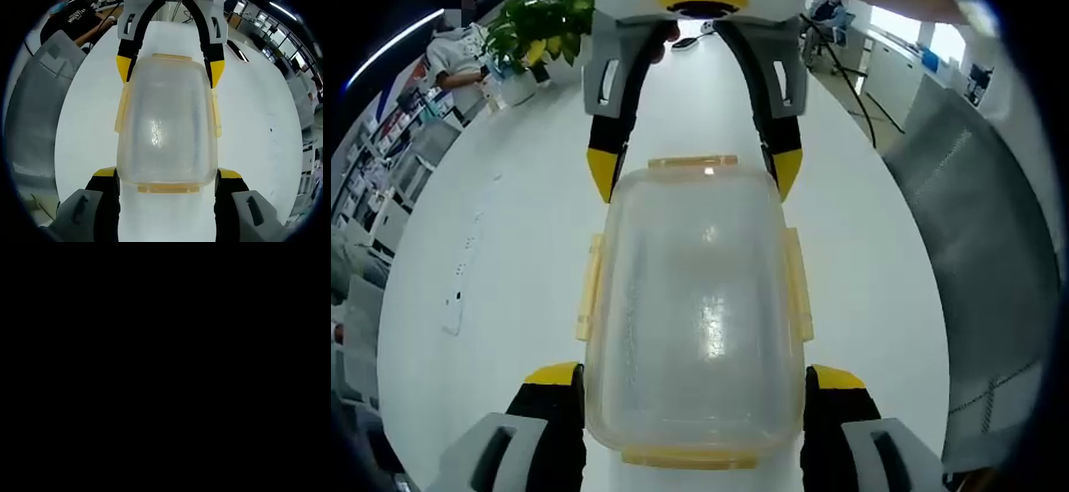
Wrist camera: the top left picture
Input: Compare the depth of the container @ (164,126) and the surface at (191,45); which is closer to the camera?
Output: The container @ (164,126)
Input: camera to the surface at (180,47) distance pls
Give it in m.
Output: 0.253 m
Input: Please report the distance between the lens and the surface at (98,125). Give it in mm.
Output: 172 mm
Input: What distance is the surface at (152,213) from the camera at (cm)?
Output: 13.6 cm
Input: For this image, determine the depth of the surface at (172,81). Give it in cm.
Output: 18.8 cm
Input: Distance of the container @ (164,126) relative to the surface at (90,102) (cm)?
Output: 16.6 cm
